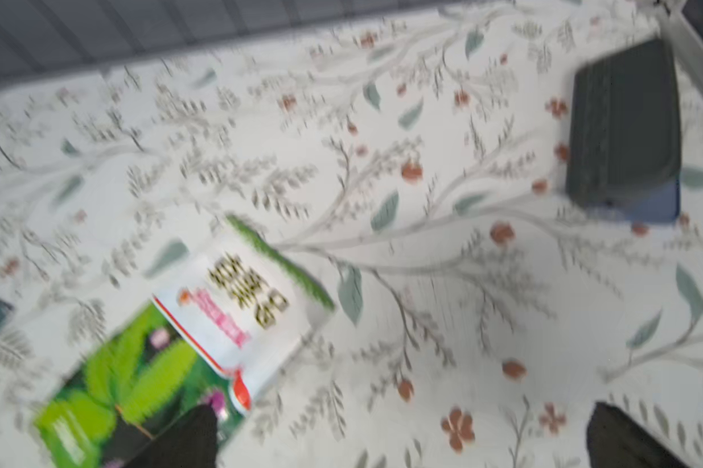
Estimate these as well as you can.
Question: Estimate the distance between the camera and the packet near (206,344). I need it in mm.
Answer: 221 millimetres

Question: Camera view: the packet near (206,344) left or right of the gripper?
Answer: left

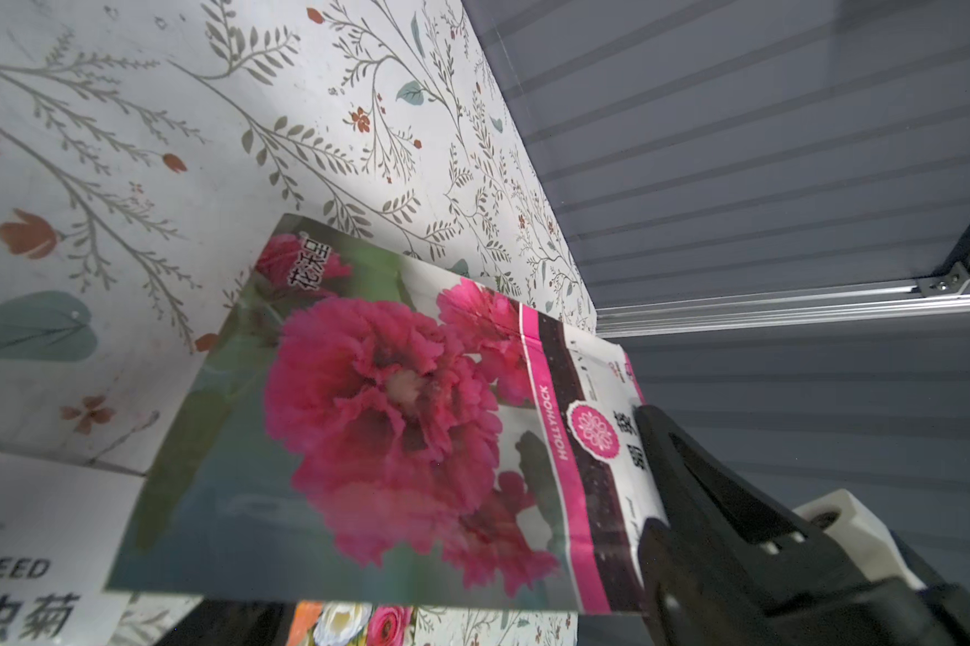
Question: Estimate the distance between the camera and the hollyhock packet near (400,453). I need it in mm.
Answer: 98 millimetres

Question: Camera view: the hollyhock packet near (400,453) left or right of the gripper?
Answer: left

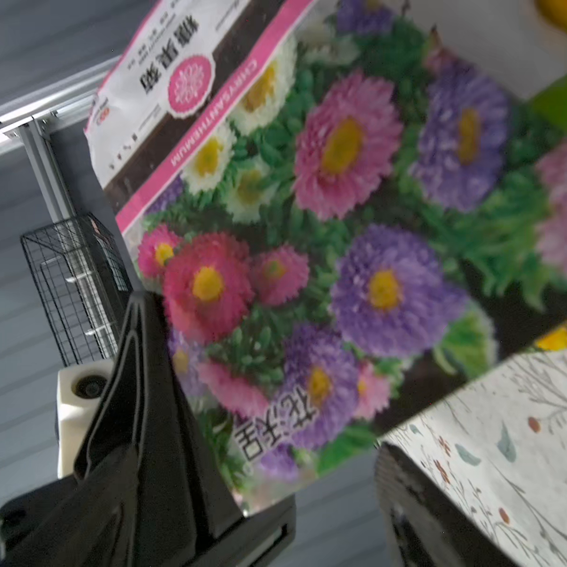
Question: Estimate the distance between the camera and the mixed-flower packet near (373,225). I need it in mm.
Answer: 74 millimetres

Question: Camera view: the mixed-flower packet near (373,225) left or right of the gripper?
Answer: right

